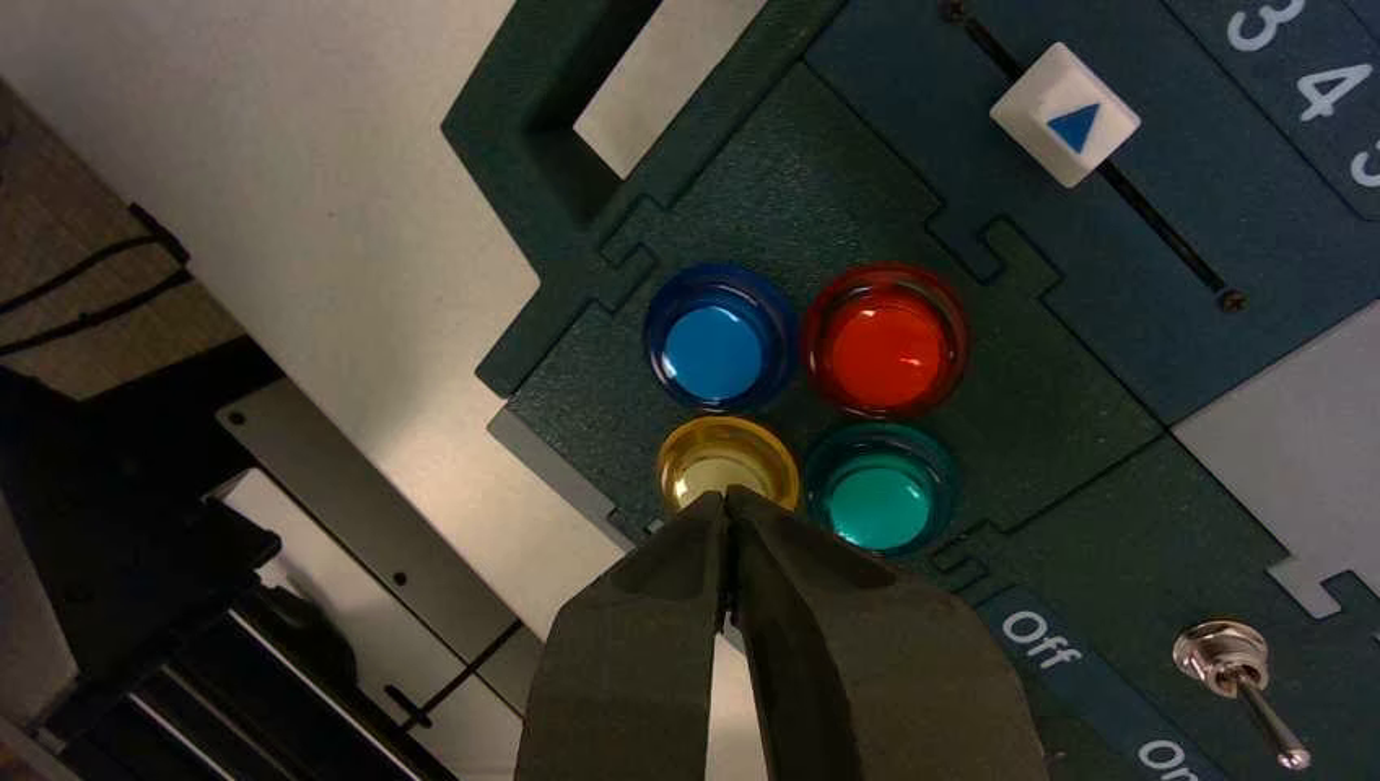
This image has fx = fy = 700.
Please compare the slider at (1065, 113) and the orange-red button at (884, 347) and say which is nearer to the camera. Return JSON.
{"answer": "slider"}
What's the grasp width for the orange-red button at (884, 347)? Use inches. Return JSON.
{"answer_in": 1.2}
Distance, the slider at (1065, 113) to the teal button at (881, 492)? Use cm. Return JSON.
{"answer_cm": 7.7}
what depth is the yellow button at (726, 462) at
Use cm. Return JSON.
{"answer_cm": 15.2}
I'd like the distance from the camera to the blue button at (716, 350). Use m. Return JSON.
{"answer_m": 0.142}
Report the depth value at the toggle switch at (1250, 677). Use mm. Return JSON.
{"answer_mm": 143}
